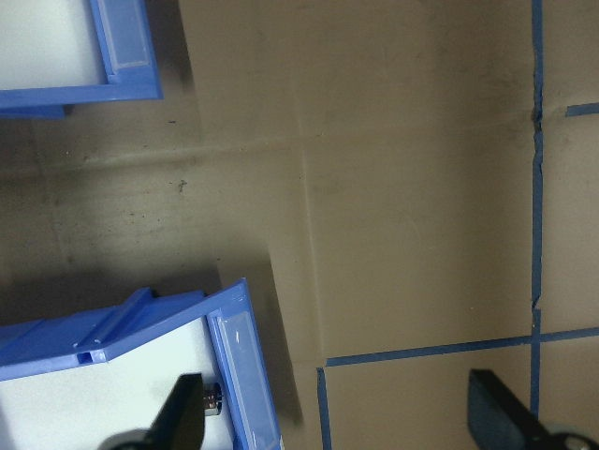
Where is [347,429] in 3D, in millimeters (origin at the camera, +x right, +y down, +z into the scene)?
(50, 229, 483)

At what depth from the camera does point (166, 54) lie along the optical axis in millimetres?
386

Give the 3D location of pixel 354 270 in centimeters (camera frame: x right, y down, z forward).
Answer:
(5.1, 4.7, 43.7)

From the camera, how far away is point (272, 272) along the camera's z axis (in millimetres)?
434

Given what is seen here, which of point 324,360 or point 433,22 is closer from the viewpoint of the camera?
point 433,22

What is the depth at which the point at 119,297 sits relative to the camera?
1.422 feet

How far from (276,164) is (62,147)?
0.200 metres

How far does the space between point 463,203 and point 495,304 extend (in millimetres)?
115

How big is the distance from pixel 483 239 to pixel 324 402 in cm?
24.1

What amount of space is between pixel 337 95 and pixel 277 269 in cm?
17.7

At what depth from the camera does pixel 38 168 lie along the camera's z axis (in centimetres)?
40.6

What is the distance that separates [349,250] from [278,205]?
0.276 ft

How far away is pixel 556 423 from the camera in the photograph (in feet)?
1.608

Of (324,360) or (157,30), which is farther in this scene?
(324,360)

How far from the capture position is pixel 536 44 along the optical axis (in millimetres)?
395

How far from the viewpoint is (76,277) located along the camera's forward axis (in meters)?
0.429

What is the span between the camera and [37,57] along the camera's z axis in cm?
38.4

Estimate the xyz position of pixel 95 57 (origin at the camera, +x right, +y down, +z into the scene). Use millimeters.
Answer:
(-184, -148, 384)

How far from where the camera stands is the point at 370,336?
456 mm

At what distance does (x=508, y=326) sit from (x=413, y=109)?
9.89 inches
